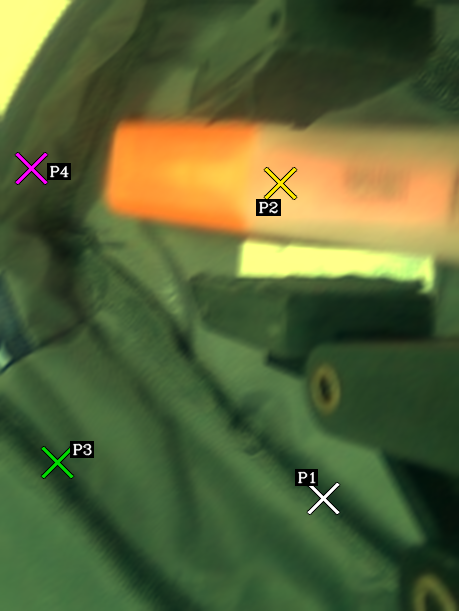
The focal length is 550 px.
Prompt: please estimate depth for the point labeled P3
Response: It's 13.6 cm away.

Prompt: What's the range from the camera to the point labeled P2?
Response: Its depth is about 9.4 cm.

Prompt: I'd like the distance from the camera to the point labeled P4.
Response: 13.8 cm, roughly.

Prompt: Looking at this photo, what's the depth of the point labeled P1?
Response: Its depth is about 13.8 cm.

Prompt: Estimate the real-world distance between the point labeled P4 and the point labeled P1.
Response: 10.9 cm or so.

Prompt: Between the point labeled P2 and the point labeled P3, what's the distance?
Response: Approximately 8.8 cm.

